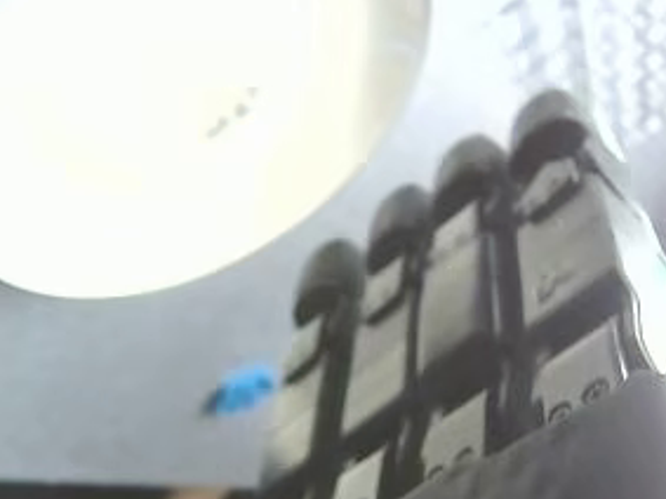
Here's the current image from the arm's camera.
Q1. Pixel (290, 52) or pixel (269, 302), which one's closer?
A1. pixel (290, 52)

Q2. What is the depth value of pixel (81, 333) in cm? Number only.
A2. 40.2

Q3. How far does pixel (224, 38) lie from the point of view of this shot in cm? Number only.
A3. 30.3

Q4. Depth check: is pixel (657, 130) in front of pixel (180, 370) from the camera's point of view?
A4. No

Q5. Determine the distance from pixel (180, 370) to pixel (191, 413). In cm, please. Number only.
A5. 8.3

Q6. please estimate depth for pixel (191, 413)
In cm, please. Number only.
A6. 57.3

